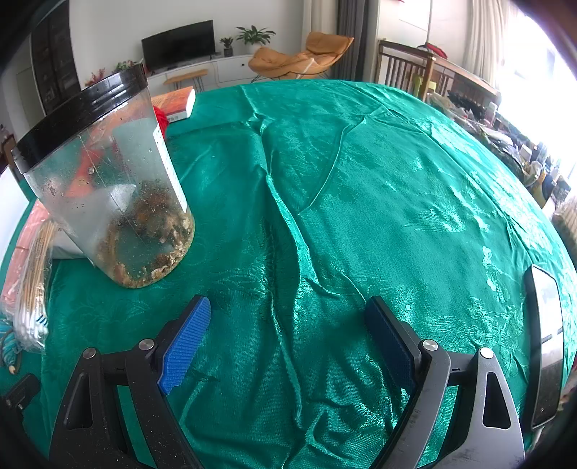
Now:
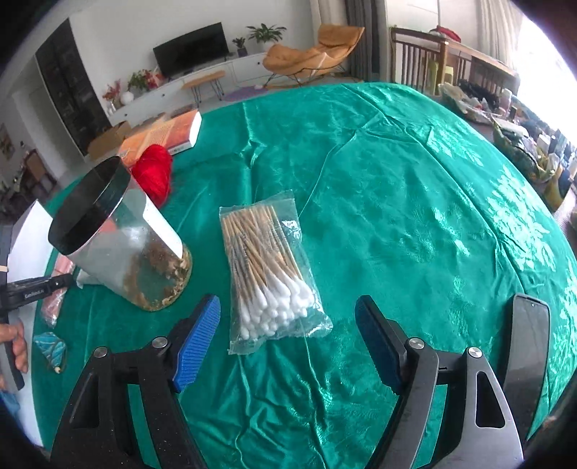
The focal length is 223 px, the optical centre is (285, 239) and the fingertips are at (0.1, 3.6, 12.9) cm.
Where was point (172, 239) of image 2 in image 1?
[177, 186]
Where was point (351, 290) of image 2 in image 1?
[396, 254]
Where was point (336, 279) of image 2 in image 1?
[380, 243]
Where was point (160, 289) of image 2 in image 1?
[149, 258]
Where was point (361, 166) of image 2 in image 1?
[377, 145]
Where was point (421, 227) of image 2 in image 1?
[444, 202]
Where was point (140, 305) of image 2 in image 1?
[119, 280]
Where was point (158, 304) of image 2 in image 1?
[145, 278]
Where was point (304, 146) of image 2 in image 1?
[316, 122]
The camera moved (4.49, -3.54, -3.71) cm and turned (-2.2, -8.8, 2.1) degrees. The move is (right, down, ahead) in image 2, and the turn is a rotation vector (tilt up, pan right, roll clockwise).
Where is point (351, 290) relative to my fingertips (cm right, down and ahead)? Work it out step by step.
Same point in image 1: (396, 254)
Lens distortion: too large to triangulate
Depth ≈ 15.6 cm
Right of the camera ≈ 4.8 cm
Down from the camera ≈ 3.8 cm
From the fingertips = (right, down, depth) - fingertips = (4.8, 3.8, 15.6) - (0.1, 3.6, 12.9) = (4.7, 0.2, 2.7) cm
Between the fingers? no
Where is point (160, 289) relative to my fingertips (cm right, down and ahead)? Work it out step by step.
Same point in image 1: (149, 258)
Lens distortion: too large to triangulate
Depth ≈ 15.7 cm
Right of the camera ≈ -10.1 cm
Down from the camera ≈ 4.1 cm
From the fingertips = (right, down, depth) - fingertips = (-10.1, 4.1, 15.7) - (0.1, 3.6, 12.9) = (-10.2, 0.5, 2.8) cm
Between the fingers? no
